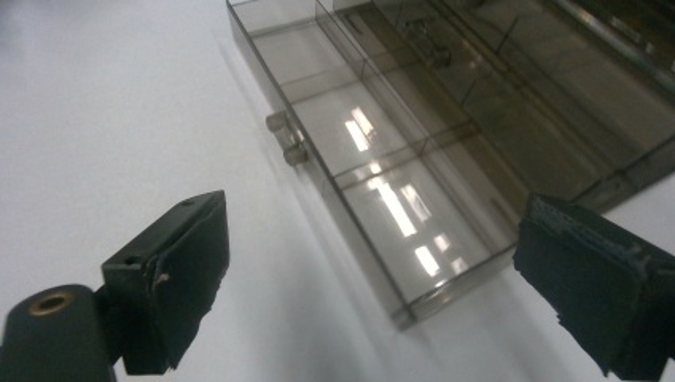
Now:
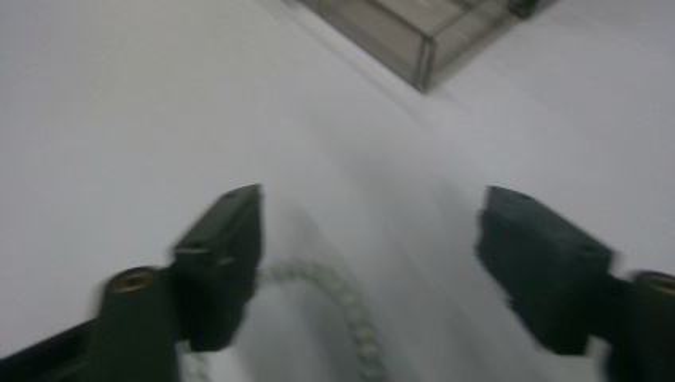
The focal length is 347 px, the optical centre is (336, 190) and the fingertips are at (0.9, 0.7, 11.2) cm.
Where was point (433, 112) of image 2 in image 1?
[402, 359]
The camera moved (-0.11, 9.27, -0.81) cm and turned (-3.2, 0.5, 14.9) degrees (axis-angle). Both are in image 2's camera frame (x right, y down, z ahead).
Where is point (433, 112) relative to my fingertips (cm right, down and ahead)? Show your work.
In image 1: (402, 359)
Lens distortion: small
Without the rotation = (402, 359) rotated by (3.2, -0.5, -14.9) degrees = (435, 314)
Parallax in y = 314 - 112 = 202 px
Pixels from centre = 314 - 190 = 124 px
Depth = (focal length · move down - pixels from centre · move ahead) / parallax = (347 · 9.27 - 124 · (-0.81)) / 202 = (3216.69 - (-100.44)) / 202 = 3317.13 / 202 = 16.4 cm
Right of the camera = (x - centre x) · depth / focal length = (433 - 336) · 16.4 / 347 = 4.6 cm
Down from the camera = (y - centre y) · depth / focal length = (112 - 190) · 16.4 / 347 = -3.7 cm
Offset = (right, down, depth) - fingertips = (4.6, -3.7, 16.4) - (0.9, 0.7, 11.2) = (3.7, -4.4, 5.2) cm
Between the fingers? no
